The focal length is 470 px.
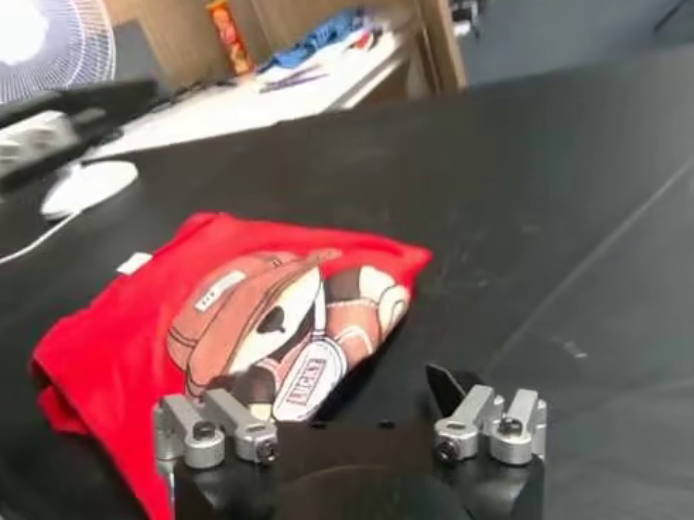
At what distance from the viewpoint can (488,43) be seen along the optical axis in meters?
3.701

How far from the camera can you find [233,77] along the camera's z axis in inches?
55.83

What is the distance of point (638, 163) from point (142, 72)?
144.9 centimetres

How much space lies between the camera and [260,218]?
48.1cm

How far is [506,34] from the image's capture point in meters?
3.686

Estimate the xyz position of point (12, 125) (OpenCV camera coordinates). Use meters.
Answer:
(-0.153, -0.062, 0.203)

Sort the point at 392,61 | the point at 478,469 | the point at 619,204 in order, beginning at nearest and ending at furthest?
the point at 478,469, the point at 619,204, the point at 392,61

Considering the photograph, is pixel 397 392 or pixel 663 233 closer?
pixel 397 392

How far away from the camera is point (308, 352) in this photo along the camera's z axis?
0.728 ft

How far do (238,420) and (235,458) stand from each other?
0.50 inches

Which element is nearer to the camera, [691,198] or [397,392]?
[397,392]

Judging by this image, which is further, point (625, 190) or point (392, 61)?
point (392, 61)

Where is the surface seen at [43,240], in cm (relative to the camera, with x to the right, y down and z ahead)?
(-48.5, -3.0, 71.0)

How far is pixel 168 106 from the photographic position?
1434mm

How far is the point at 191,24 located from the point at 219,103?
0.841 m

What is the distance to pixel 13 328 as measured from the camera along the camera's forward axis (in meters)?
0.466

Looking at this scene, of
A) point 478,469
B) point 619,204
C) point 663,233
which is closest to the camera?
point 478,469

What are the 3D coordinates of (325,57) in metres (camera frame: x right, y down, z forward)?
(-0.044, -0.407, 0.939)

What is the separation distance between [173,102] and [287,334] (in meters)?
1.442

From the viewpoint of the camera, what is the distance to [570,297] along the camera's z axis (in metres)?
0.258

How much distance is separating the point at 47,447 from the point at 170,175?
0.522 m

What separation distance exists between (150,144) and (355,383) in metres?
0.970

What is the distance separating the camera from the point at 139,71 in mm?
1398
